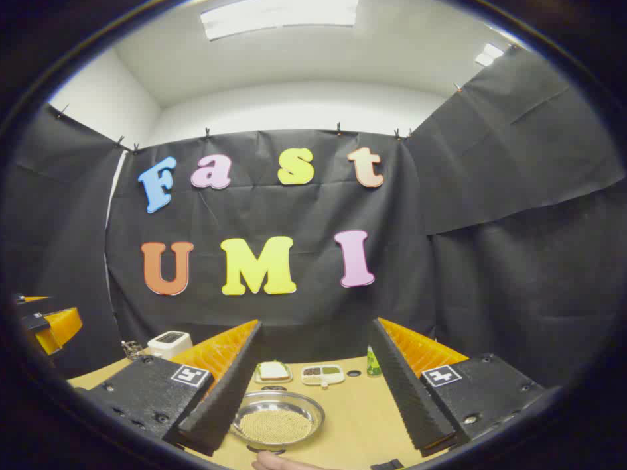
In this image, which is closer: pixel (134,230) or pixel (375,394)?
A. pixel (375,394)
B. pixel (134,230)
Answer: A. pixel (375,394)
Checking: how far is pixel (372,253) from my camera right now?
A. 102 centimetres
B. 58 centimetres
Answer: A. 102 centimetres
Depth-wise, pixel (486,319) or pixel (389,308): which comes first?
A. pixel (486,319)
B. pixel (389,308)
Answer: A. pixel (486,319)
Camera distance of pixel (437,271)?
A. 94 centimetres
B. 25 centimetres
C. 183 centimetres
D. 49 centimetres
Answer: A. 94 centimetres
Using depth, how far is pixel (486,319) from pixel (437,271)?
A. 40 centimetres
B. 27 centimetres
Answer: A. 40 centimetres
Depth estimate for pixel (213,205), please.
A. 102 centimetres
B. 48 centimetres
C. 215 centimetres
D. 23 centimetres
Answer: A. 102 centimetres
How far is it from pixel (134,230) over to pixel (389,308)?
A. 88 centimetres
B. 142 centimetres
C. 54 centimetres
Answer: B. 142 centimetres
If I drew a straight line from pixel (375,394) to pixel (372,253), how long would it be?
A. 73 centimetres
B. 38 centimetres
Answer: A. 73 centimetres
